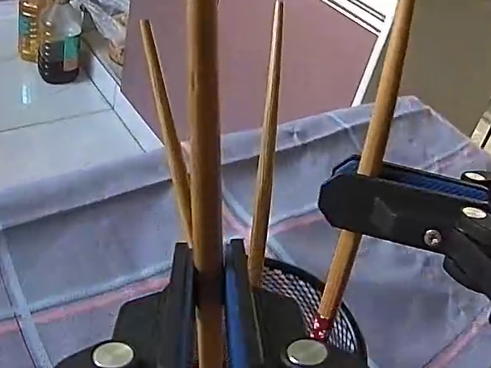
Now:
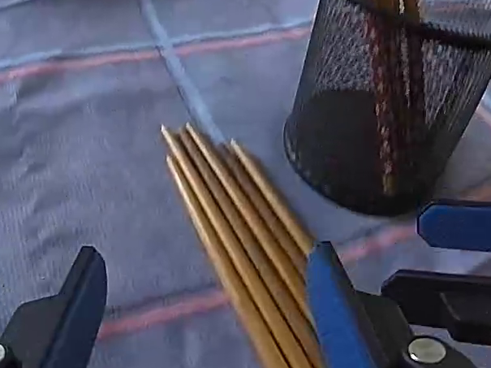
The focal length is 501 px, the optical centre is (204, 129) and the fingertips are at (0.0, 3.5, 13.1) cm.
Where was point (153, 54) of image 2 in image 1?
[12, 325]
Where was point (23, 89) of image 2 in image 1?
out of view
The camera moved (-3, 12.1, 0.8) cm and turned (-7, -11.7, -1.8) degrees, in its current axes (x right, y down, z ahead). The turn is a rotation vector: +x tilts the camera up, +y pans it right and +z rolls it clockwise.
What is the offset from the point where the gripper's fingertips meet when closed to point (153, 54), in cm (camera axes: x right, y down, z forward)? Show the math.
Match in image 1: (12, 325)
Lens distortion: too large to triangulate
Depth ~ 28.2 cm
Right of the camera = (x - centre x) * depth / focal length = (153 - 204) * 28.2 / 501 = -2.9 cm
Down from the camera = (y - centre y) * depth / focal length = (54 - 129) * 28.2 / 501 = -4.2 cm
Offset = (right, down, depth) - fingertips = (-2.9, -4.2, 28.2) - (0.0, 3.5, 13.1) = (-2.9, -7.7, 15.1) cm
If I closed now, would that point be between the fingertips? no
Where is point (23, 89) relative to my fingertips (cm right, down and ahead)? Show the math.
Match in image 1: out of view, so can't triangulate
Depth ~ 24.9 cm
Right of the camera ~ -9.5 cm
Down from the camera ~ -2.1 cm
Offset = (right, down, depth) - fingertips = (-9.5, -2.1, 24.9) - (0.0, 3.5, 13.1) = (-9.5, -5.6, 11.8) cm
If I closed now, would that point be between the fingertips? no
